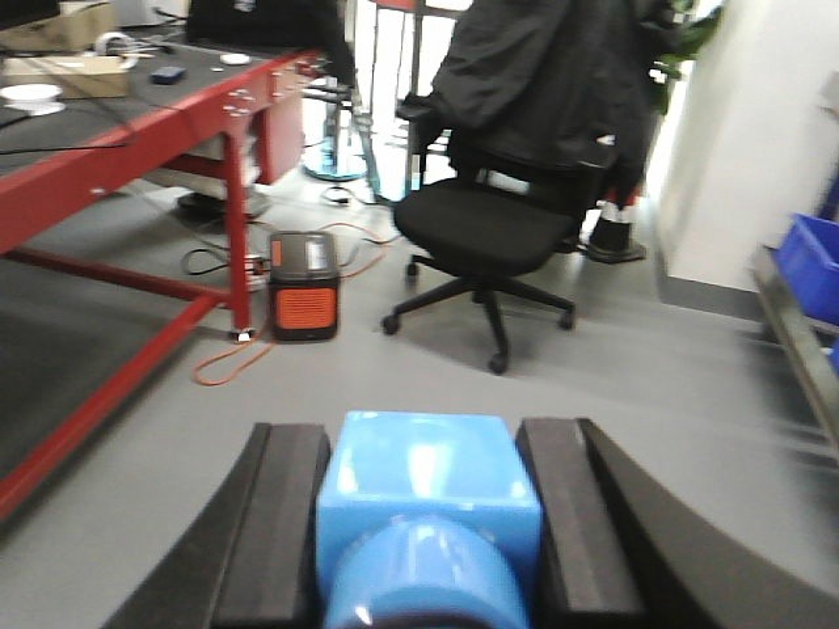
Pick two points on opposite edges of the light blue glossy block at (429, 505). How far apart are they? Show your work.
True size ≈ 3.0 cm
Edge pixels: (317, 505), (539, 505)
Size in pixels = 539 - 317 = 222 px
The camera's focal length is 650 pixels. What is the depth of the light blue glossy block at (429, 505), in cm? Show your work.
Distance = focal length × true size / size in pixels = 650 × 3.0 / 222 = 8.8 cm
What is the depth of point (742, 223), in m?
2.122
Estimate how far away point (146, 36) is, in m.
1.900
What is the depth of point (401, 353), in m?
1.978
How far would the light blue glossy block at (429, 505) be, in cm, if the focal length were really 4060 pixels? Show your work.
Distance = focal length × true size / size in pixels = 4060 × 3.0 / 222 = 54.9 cm
